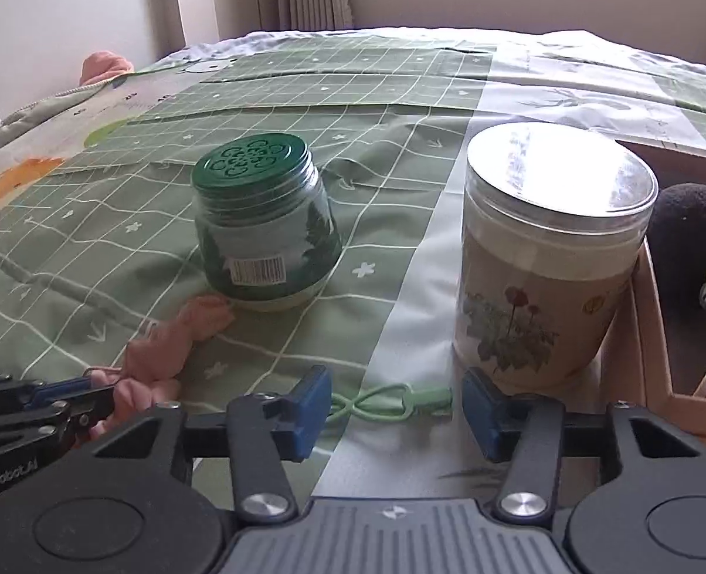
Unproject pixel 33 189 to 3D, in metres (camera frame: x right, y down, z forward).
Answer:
(-0.428, -0.122, 0.454)

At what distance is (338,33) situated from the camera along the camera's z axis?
102.9 cm

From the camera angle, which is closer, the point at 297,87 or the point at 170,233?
the point at 170,233

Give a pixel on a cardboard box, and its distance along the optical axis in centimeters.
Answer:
(654, 323), 12.2 centimeters

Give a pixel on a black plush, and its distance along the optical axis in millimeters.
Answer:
(701,223), 160 millimeters

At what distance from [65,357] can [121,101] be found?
679 mm

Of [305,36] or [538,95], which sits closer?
[538,95]

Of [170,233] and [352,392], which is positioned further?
[170,233]

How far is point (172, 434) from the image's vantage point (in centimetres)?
7.7

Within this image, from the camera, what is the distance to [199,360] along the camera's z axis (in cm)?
21.9

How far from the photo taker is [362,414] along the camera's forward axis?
0.185m

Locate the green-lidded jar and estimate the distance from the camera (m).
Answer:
(267, 229), 0.215 m

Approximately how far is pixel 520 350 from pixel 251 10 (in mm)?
2239

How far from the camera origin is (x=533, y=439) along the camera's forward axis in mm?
73

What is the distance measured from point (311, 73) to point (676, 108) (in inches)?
23.14

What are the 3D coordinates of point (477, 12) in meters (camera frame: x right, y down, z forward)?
(0.534, -1.245, 1.638)

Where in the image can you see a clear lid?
(560, 169)

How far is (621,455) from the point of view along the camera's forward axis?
0.202ft

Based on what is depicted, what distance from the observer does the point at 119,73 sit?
3.292 feet

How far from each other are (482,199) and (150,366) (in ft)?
0.557

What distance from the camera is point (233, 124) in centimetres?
50.5
